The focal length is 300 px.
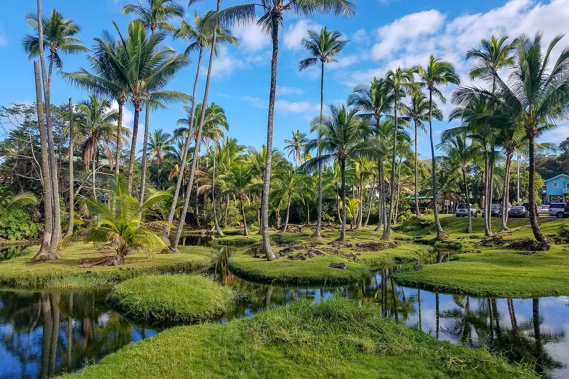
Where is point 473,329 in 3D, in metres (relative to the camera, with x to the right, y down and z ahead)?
(5.13, 3.81, 8.26)

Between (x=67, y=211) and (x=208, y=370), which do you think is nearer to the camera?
(x=208, y=370)

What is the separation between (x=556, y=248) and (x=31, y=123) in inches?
1531

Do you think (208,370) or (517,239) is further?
(517,239)

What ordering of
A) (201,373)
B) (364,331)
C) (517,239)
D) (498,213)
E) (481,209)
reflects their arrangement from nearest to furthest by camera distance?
(201,373) < (364,331) < (517,239) < (498,213) < (481,209)

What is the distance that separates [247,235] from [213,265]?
1441 centimetres

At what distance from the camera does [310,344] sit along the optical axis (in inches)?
257

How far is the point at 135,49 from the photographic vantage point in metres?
17.1

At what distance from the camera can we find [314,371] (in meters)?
5.64

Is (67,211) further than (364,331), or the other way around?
(67,211)

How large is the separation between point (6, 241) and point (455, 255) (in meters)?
33.5

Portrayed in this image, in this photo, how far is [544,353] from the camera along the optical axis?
685 cm

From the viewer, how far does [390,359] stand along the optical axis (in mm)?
6078

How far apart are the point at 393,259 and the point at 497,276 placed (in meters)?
6.19

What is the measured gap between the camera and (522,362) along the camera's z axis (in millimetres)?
6316

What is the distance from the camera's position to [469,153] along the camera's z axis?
91.6 ft

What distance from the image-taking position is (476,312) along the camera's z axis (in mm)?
9555

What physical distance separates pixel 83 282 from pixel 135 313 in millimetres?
4740

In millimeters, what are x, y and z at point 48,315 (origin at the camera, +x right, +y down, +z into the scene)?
(-7175, 3818, 9219)

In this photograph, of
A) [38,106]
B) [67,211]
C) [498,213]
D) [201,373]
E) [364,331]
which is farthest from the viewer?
[498,213]

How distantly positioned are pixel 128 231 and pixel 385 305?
12.1 m

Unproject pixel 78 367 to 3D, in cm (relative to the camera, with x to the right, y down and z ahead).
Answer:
(-425, 367, 627)

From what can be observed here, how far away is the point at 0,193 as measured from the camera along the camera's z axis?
24406mm
